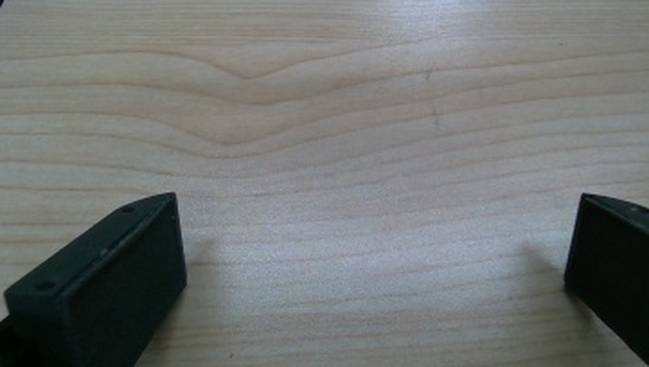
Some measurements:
What is the depth value of pixel (380, 36)? Roughly is fine.
Answer: around 0.13m
Which of pixel (45, 98) and pixel (313, 234) is the camera farther from?
Answer: pixel (45, 98)
Depth reading at pixel (444, 243)? Roughly is fine.
Answer: around 0.10m
Looking at this photo, what's the depth of pixel (137, 182)? Roughly is fine.
Answer: around 0.11m
Does the gap between the lens and pixel (565, 148) exceed 0.06m? Reply YES or NO.
Answer: YES
What depth does the camera see pixel (247, 90) at? Roughly is fine.
Answer: around 0.12m
